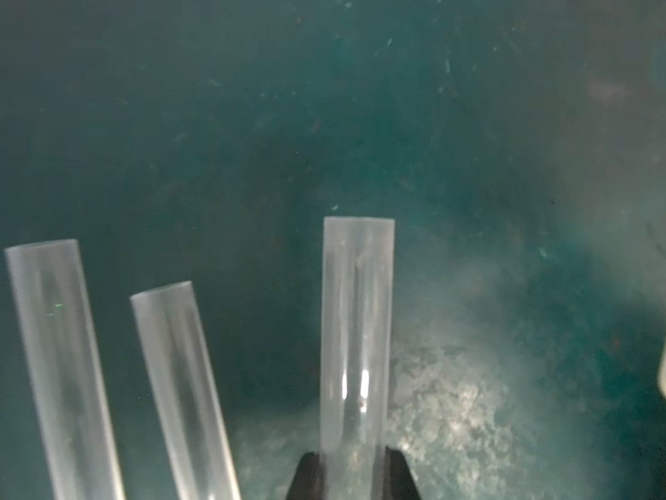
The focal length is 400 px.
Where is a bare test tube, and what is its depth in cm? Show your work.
Position in the image: (168, 322)
Edge pixels: (169, 461), (229, 448)
Apparent size = √((229 - 169)² + (461 - 448)²) = 61 px
Real size ≈ 1.7 cm
Depth = focal length × real size / apparent size = 400 × 1.7 / 61 = 11.1 cm
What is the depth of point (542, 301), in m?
0.123
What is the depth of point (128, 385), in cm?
11.4
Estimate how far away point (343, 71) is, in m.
0.114
